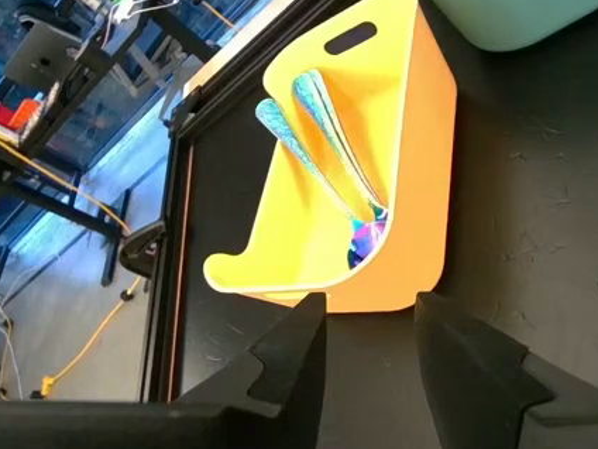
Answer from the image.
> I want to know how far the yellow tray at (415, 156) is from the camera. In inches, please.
9.0 in
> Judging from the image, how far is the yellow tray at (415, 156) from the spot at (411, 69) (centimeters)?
4.8 cm
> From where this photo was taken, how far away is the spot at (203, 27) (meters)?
2.101 m
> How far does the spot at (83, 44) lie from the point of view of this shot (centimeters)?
181.6 cm
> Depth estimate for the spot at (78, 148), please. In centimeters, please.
358.6 cm
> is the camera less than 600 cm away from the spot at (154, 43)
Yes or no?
yes
